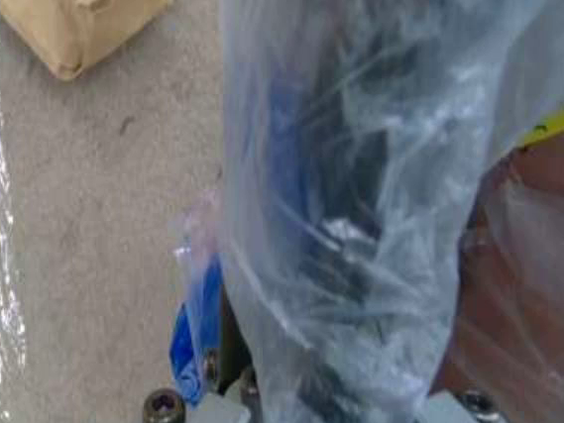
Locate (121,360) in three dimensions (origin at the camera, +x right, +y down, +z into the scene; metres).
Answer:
(-0.124, 0.086, 0.363)

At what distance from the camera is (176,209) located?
379 millimetres

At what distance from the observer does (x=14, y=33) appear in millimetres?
341

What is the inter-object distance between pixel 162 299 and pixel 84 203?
0.264 ft

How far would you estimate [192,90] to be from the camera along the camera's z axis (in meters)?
0.385

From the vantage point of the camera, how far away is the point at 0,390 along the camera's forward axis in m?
0.334

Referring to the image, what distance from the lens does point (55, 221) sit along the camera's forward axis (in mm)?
348

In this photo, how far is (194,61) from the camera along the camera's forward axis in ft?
1.265

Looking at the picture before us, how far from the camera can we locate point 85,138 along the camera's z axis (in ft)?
1.169

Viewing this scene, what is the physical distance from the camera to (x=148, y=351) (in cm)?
37.0

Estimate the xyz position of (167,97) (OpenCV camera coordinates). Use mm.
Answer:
(-89, -66, 377)

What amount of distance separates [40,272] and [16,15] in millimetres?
136

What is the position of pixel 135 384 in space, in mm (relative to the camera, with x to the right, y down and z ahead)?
(-115, 102, 367)

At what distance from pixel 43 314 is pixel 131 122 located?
0.127 meters

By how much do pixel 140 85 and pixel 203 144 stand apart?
5.9cm

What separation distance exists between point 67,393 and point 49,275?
69 mm

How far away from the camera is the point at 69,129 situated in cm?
35.3

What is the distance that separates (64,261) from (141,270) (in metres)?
0.057
